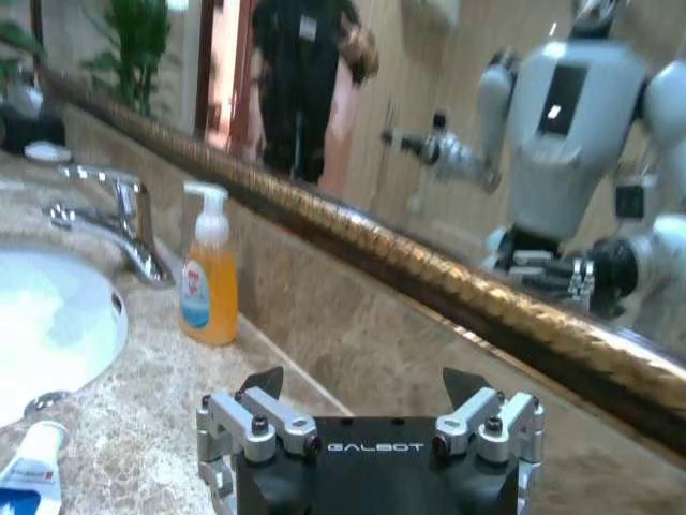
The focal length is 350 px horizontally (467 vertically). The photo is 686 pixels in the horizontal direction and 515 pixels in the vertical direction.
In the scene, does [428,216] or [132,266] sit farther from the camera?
[428,216]

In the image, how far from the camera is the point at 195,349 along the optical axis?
0.469 metres

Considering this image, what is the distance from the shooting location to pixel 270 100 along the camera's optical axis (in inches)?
60.86

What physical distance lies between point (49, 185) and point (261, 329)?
2.399 feet

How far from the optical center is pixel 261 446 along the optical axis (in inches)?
4.62

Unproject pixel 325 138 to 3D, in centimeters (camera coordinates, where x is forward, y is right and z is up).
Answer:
(174.7, -10.3, 47.3)

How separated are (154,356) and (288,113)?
4.138 feet

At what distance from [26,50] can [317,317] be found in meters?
1.188

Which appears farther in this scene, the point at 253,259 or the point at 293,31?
the point at 293,31

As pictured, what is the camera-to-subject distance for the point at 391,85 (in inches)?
86.14

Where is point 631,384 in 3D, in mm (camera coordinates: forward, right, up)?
(263, 218, -68)

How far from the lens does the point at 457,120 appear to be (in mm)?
2281

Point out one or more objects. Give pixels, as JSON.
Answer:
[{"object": "basin", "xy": [48, 333]}]

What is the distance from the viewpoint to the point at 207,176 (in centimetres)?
61.7

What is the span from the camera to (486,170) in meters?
1.169

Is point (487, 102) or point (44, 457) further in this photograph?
point (487, 102)

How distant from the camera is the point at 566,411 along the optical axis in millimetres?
291

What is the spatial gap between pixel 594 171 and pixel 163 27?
4.440 feet
